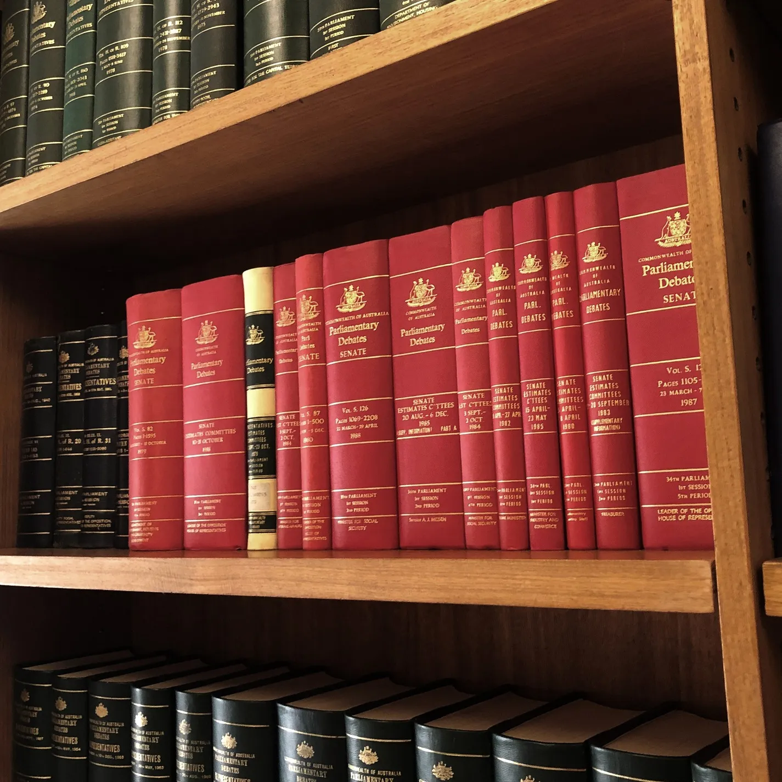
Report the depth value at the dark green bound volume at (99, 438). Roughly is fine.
131 centimetres

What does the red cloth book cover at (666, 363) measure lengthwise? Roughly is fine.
28 centimetres

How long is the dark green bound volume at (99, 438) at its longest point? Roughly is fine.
22 centimetres

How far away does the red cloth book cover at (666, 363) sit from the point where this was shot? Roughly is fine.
96 centimetres

